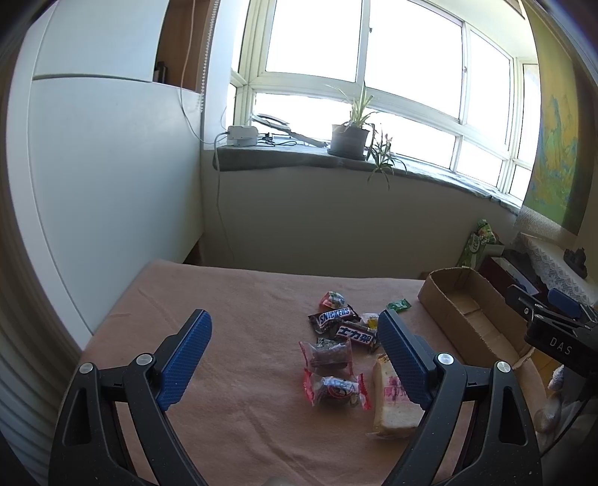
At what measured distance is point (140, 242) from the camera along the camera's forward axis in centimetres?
41.2

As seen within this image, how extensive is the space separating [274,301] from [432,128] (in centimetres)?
170.6

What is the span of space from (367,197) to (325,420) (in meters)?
0.719

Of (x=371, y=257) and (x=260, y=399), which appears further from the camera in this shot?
(x=371, y=257)

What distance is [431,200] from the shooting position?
0.785 metres

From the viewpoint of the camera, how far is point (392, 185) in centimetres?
75.8

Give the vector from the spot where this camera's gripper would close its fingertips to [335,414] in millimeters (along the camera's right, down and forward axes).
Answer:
(48, 161, 86)

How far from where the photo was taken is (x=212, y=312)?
34.4cm

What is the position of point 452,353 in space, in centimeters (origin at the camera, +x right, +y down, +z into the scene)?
(26.7, 17.6, 29.1)

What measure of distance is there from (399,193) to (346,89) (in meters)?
0.906

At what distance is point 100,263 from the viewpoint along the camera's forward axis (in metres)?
0.282

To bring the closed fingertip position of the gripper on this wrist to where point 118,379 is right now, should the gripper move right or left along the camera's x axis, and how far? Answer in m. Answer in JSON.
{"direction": "left", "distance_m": 0.064}

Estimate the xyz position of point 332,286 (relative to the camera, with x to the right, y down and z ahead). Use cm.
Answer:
(7.3, 7.4, 43.5)

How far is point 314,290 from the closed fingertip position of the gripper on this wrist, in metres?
0.295

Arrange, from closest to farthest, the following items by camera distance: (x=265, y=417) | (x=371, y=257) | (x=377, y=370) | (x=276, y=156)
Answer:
(x=265, y=417)
(x=377, y=370)
(x=276, y=156)
(x=371, y=257)

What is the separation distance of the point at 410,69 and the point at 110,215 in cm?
185.0

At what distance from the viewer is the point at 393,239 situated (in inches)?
34.13

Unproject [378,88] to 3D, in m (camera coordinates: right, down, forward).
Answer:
(0.567, -1.076, 1.199)

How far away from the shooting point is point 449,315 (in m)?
0.316

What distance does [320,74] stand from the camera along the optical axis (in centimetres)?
115.7

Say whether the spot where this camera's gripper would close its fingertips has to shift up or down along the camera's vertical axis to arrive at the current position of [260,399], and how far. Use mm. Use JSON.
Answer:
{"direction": "down", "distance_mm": 145}

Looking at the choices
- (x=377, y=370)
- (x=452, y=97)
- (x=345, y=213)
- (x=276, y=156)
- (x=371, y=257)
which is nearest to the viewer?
(x=377, y=370)

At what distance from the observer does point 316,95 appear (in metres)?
1.203

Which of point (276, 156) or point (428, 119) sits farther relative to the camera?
point (428, 119)

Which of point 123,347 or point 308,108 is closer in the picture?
point 123,347

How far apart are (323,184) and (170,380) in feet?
2.464

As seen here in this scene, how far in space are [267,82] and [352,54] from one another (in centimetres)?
60.3
